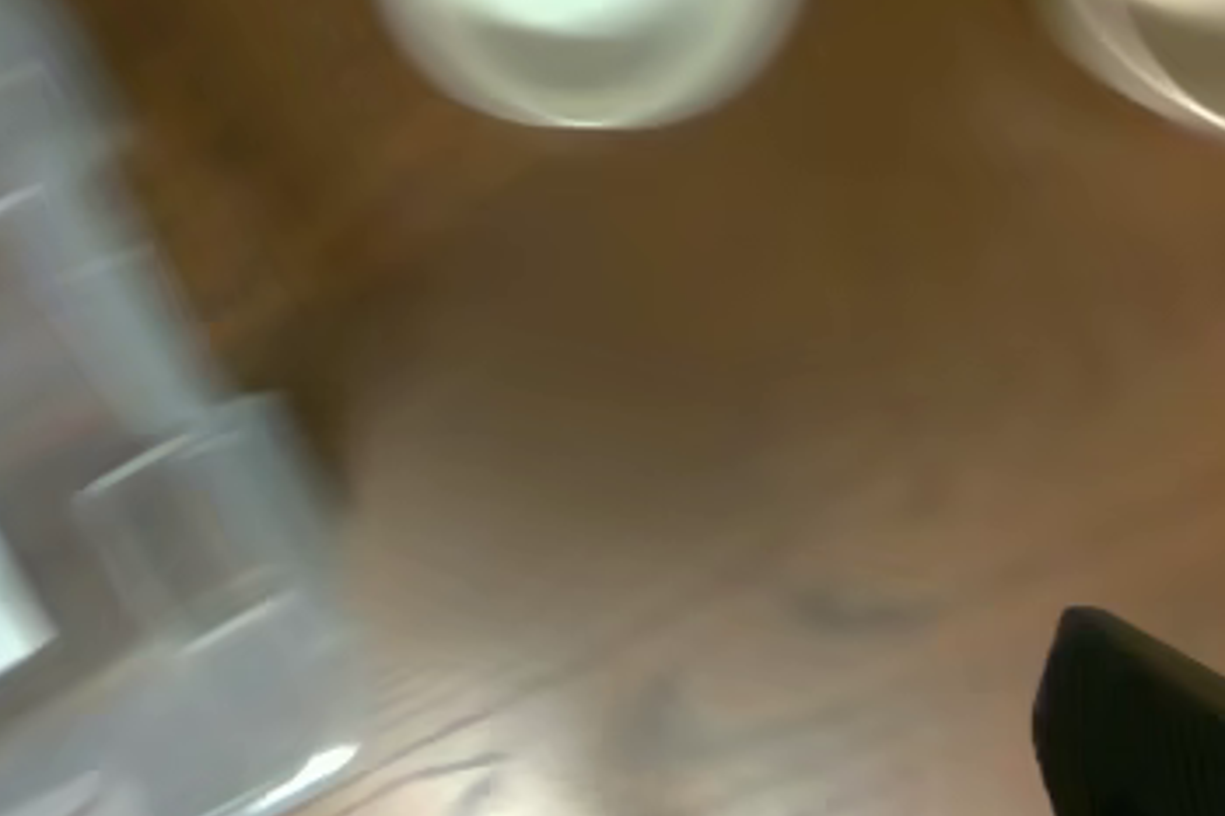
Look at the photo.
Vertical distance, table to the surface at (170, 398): 0 mm
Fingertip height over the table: 309 mm
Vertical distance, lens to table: 401 mm
